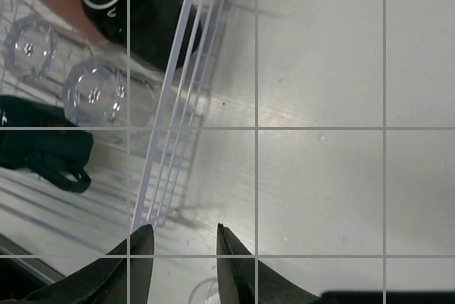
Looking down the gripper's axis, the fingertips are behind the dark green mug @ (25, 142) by 17 centimetres.
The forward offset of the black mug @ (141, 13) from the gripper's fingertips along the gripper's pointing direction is 21 centimetres.
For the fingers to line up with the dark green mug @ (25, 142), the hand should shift 16 centimetres to the left.
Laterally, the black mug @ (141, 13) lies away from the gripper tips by 4 centimetres to the left.
